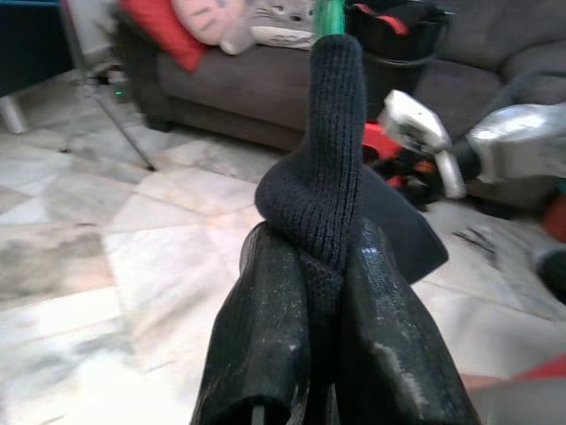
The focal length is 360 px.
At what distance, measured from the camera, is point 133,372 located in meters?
0.877

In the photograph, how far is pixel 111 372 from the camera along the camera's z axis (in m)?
0.873

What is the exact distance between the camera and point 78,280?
1047 millimetres

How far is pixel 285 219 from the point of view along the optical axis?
0.074 meters

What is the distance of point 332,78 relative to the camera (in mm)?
70

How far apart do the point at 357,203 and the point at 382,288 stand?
0.059 ft

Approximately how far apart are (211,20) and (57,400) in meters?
1.238

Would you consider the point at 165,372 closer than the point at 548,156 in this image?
No

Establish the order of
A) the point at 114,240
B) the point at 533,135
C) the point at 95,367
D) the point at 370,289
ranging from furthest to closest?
the point at 114,240 > the point at 95,367 > the point at 533,135 > the point at 370,289

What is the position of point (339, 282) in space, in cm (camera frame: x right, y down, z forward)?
(1.0, 1.3, 6.7)

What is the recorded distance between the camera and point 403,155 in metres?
0.374

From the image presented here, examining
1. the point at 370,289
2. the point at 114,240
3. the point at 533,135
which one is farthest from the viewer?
the point at 114,240

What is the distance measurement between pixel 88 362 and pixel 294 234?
1020 mm

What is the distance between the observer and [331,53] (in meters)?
0.070

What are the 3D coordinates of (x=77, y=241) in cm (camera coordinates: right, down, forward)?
(-67.5, 9.3, 115.3)

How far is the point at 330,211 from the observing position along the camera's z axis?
0.231 ft

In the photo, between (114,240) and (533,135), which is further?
(114,240)

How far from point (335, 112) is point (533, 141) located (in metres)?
0.340

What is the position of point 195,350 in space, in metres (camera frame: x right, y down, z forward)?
(-0.235, 0.358, 0.928)

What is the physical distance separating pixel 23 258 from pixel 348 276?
1.313 m

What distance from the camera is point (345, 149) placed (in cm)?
7.1

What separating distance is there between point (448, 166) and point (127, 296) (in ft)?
3.120

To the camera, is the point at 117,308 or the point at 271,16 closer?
the point at 117,308
